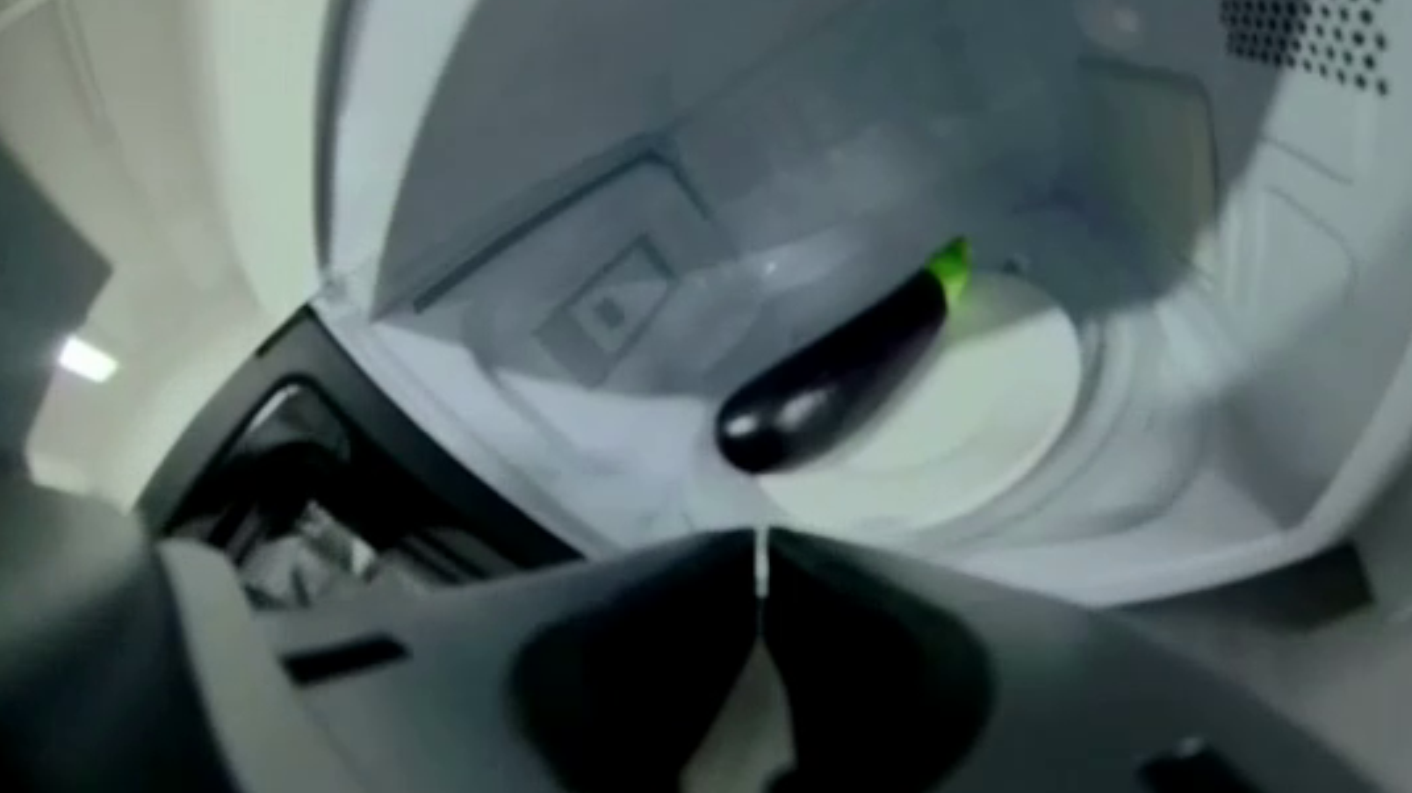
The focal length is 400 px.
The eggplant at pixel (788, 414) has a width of 3.7 cm.
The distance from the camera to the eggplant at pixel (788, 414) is 15.0 cm.
